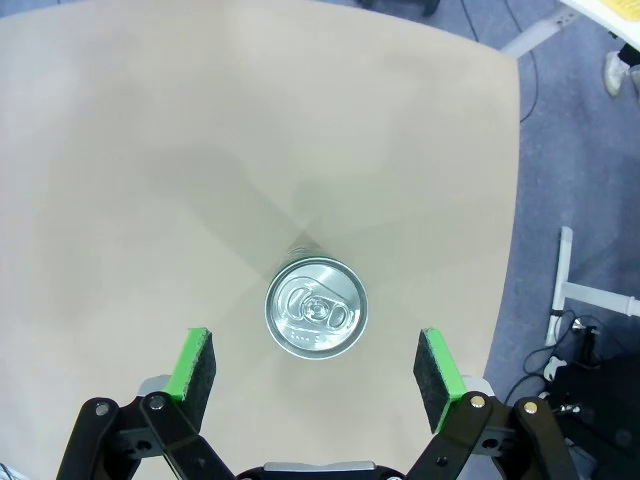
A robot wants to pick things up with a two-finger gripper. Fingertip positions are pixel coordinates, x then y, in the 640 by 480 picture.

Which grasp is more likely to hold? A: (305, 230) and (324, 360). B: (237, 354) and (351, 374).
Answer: A

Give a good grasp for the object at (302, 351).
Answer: [[254, 327], [368, 270]]

